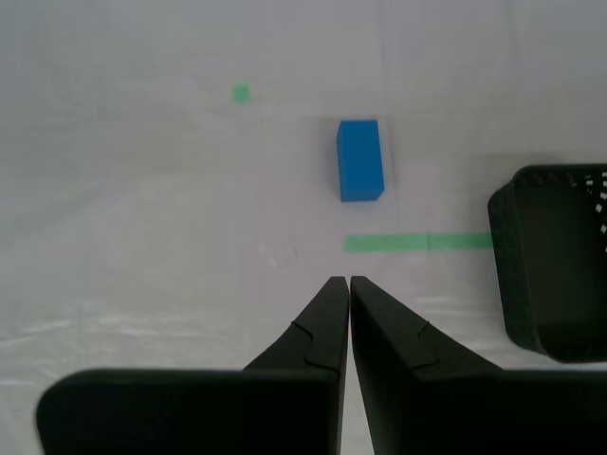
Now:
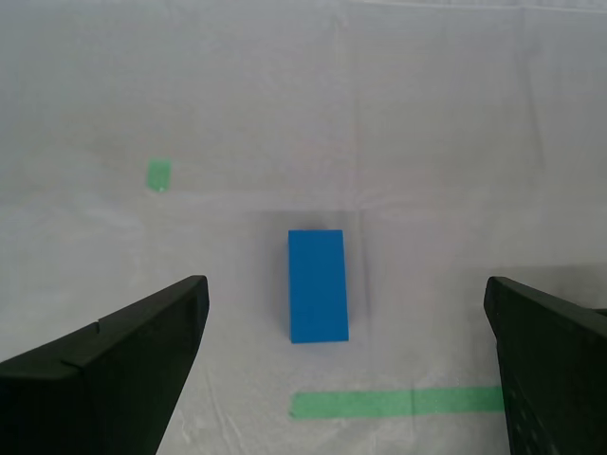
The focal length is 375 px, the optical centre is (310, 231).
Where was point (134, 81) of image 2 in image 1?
[217, 27]
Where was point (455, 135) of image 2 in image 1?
[455, 60]
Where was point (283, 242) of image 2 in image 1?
[332, 136]
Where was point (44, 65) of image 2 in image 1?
[151, 18]
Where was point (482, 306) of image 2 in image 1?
[476, 180]
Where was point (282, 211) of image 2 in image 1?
[331, 116]
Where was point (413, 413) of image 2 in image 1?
[429, 249]
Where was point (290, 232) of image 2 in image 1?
[341, 123]
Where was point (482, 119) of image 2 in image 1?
[475, 49]
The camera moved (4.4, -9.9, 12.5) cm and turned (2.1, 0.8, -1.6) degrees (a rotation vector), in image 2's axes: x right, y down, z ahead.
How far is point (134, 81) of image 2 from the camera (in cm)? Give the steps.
In image 1: (217, 27)
Lens distortion: small
With the camera's turn undone = (217, 27) rotated by (-2.1, -0.8, 1.6) degrees = (219, 41)
Parallax in x = 219 - 134 = 85 px
Pixels from centre = 219 - 310 = -91 px
Depth = (focal length · move right - pixels from centre · move ahead) / parallax = (375 · 4.4 - (-91) · 12.5) / 85 = (1650 - (-1137.5)) / 85 = 2787.5 / 85 = 32.8 cm
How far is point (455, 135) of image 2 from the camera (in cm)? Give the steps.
In image 1: (455, 60)
Lens distortion: small
With the camera's turn undone = (455, 60) rotated by (-2.1, -0.8, 1.6) degrees = (451, 81)
Parallax in y = 81 - 135 = -54 px
Pixels from centre = 81 - 231 = -150 px
Depth = (focal length · move down - pixels from centre · move ahead) / parallax = (375 · (-9.9) - (-150) · 12.5) / (-54) = (-3712.5 - (-1875)) / (-54) = -1837.5 / (-54) = 34.0 cm
